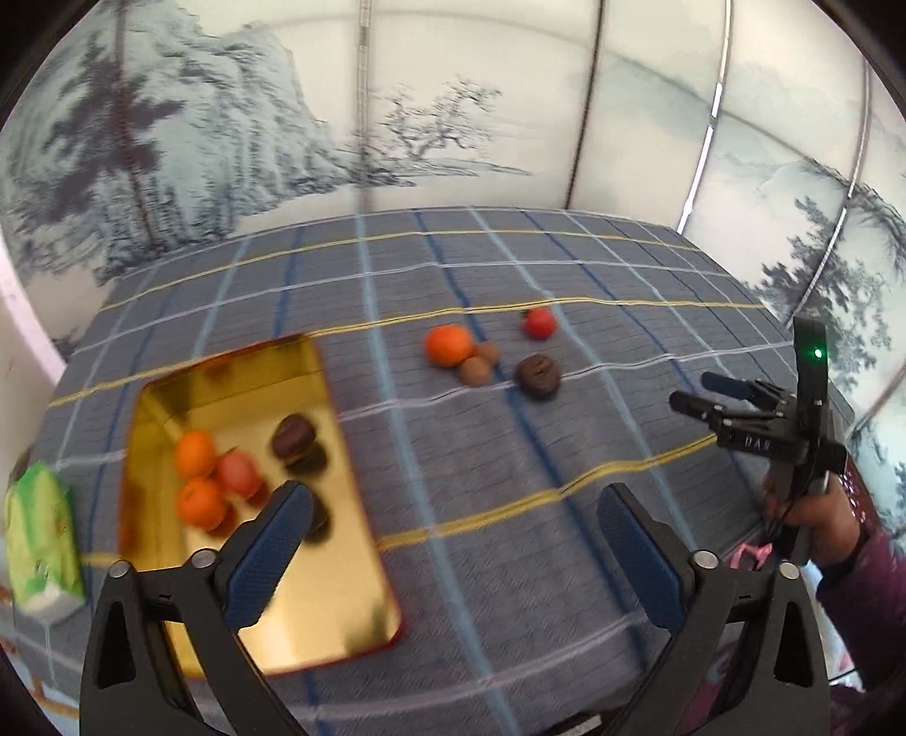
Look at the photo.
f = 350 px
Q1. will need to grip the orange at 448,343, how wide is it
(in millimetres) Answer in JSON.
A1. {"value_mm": 42}

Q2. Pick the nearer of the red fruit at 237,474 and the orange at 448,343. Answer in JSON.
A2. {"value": "red fruit"}

